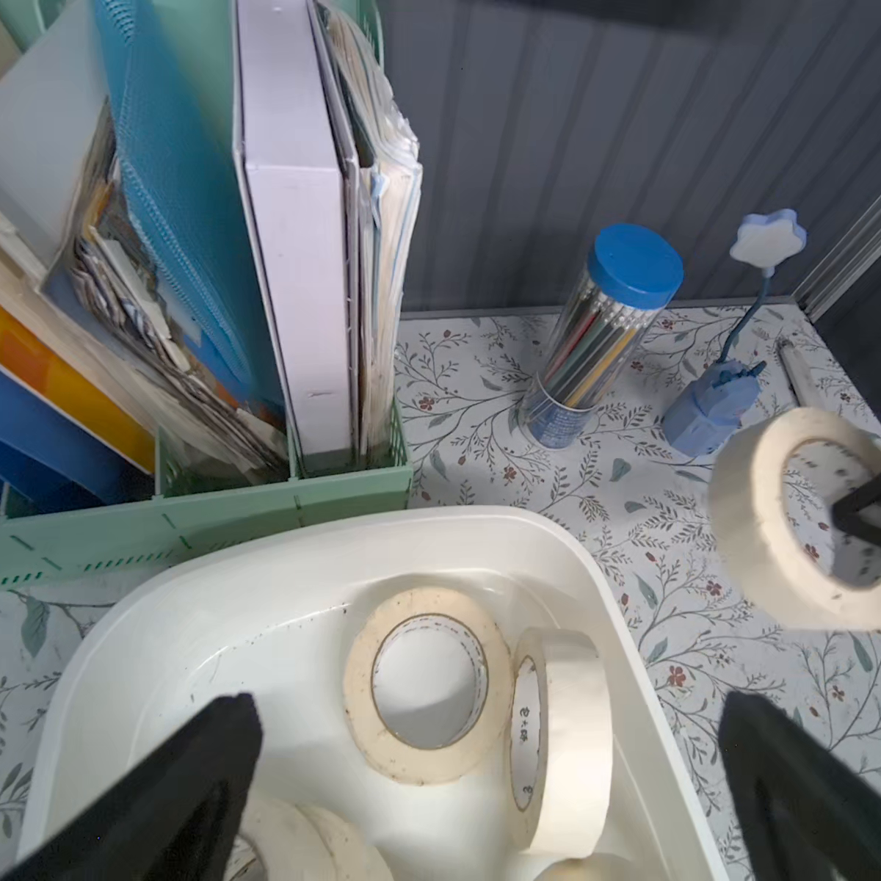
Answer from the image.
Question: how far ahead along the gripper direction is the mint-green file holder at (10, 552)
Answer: The mint-green file holder at (10, 552) is 18.4 cm ahead.

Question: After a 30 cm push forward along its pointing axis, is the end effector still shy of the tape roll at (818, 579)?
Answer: nope

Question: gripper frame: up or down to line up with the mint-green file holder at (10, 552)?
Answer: To aim directly at the mint-green file holder at (10, 552), the end effector must shift, in its own frame, down.

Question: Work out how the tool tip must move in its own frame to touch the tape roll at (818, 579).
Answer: The hand-frame displacement from the fingertips to the tape roll at (818, 579) is 17.6 cm to the right, 9.0 cm down and 13.7 cm forward.

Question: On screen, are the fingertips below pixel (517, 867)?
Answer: Nope.

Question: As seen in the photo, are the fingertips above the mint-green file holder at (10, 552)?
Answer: Nope.

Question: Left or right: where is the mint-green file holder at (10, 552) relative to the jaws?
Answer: The mint-green file holder at (10, 552)? left.

